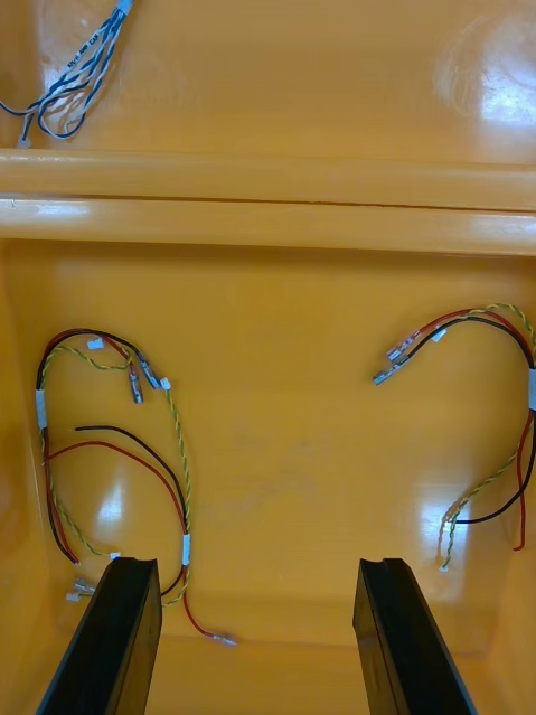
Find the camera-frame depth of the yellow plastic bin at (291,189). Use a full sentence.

From the viewpoint of this photo, the yellow plastic bin at (291,189) is 15.7 cm away.

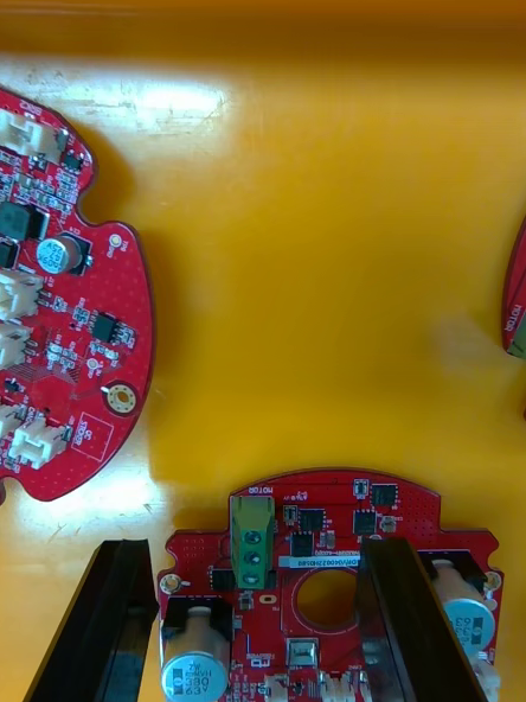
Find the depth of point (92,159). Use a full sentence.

From the viewpoint of this photo, point (92,159) is 8.0 cm away.

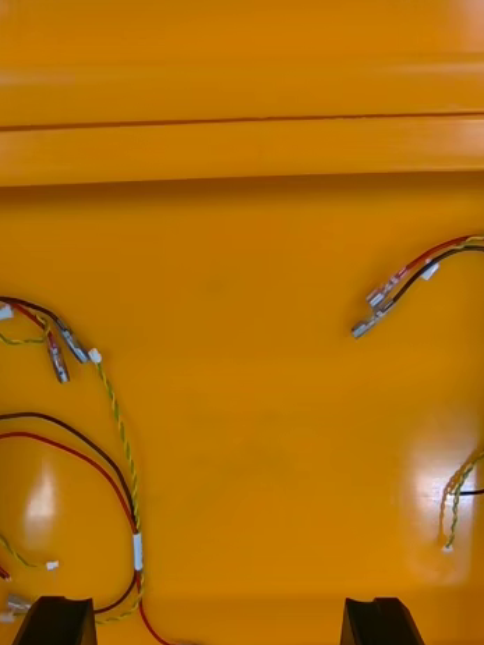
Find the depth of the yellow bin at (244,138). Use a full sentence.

From the viewpoint of this photo, the yellow bin at (244,138) is 15.9 cm away.

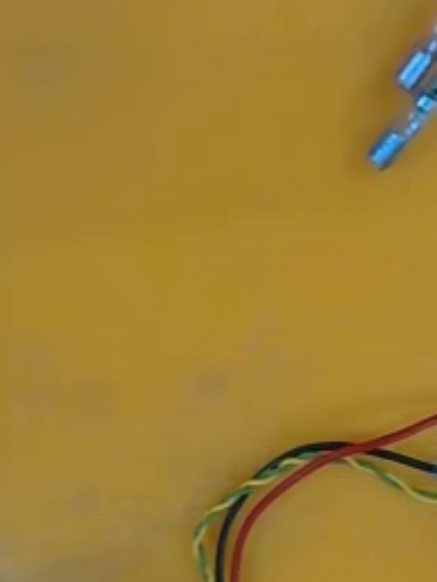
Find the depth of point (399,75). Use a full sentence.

From the viewpoint of this photo, point (399,75) is 16.1 cm away.

